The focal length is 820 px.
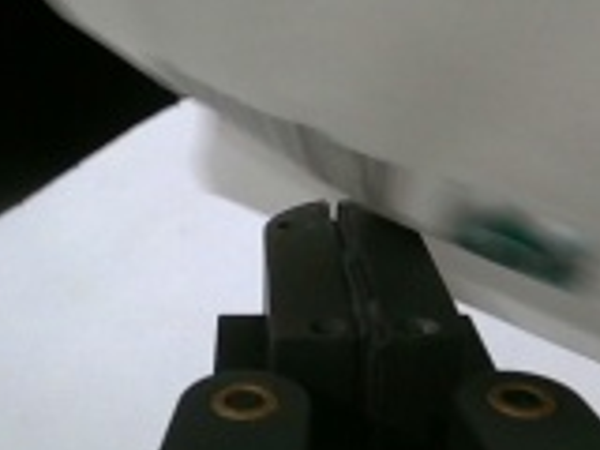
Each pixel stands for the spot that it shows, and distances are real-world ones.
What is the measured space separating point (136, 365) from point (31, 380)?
0.04 m

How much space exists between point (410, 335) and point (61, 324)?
0.26 metres

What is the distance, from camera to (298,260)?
10.2 centimetres

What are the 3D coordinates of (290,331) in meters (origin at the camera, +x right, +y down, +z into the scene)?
(-0.001, 0.011, 0.084)

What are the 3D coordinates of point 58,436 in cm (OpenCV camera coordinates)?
(-8.0, 6.9, 26.4)

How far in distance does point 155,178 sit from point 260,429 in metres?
0.33

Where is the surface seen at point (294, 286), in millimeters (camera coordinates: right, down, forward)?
(-1, 7, 93)

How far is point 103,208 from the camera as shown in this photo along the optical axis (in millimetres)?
376

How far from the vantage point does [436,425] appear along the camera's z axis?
0.08 meters

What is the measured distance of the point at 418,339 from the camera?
82 millimetres

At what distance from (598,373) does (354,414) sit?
0.535 ft

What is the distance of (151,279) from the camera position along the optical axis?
32.0 cm

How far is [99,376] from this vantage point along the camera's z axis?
0.28 metres

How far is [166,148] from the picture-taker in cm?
40.7

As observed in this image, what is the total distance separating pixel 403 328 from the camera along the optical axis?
0.08 metres

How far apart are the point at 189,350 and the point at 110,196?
128 millimetres

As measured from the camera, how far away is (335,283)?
0.09m
